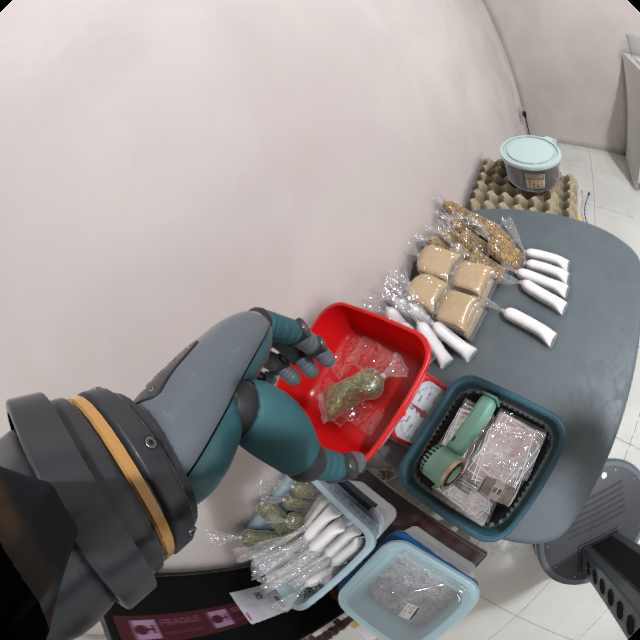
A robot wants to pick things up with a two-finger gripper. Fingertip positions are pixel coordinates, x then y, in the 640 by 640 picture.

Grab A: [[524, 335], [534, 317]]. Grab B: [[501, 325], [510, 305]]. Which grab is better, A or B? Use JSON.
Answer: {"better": "A", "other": "off_balance"}

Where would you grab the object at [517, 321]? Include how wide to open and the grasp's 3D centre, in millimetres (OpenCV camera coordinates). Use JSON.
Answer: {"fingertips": [[519, 333], [528, 313]], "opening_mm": 50, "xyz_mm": [412, 7, 430]}

